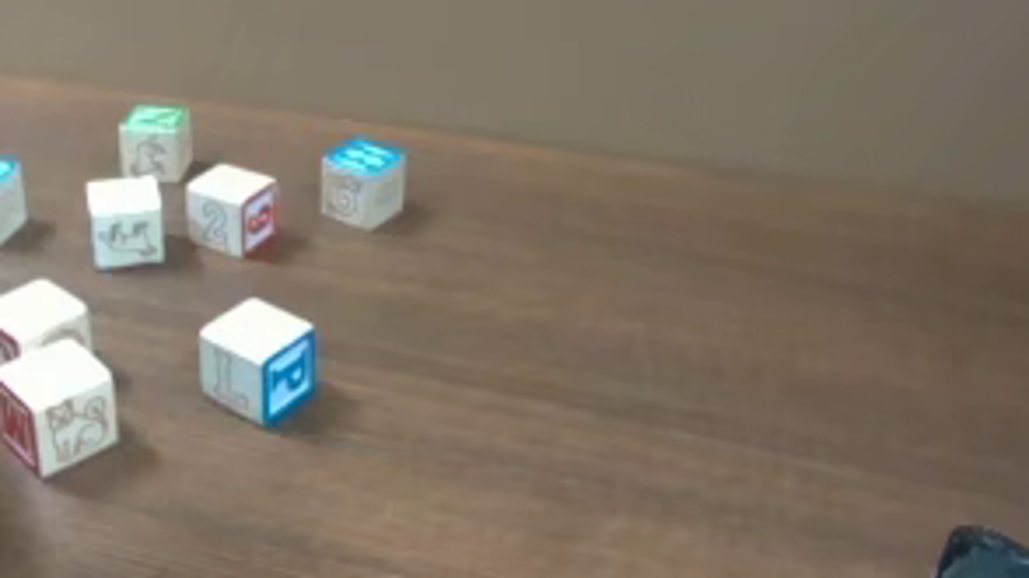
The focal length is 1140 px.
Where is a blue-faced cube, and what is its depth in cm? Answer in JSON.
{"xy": [257, 341], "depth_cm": 39.9}
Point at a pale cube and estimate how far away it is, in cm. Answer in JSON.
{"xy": [54, 383], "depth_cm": 37.2}
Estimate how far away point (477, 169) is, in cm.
60.0
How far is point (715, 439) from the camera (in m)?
0.40
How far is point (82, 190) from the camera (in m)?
0.56
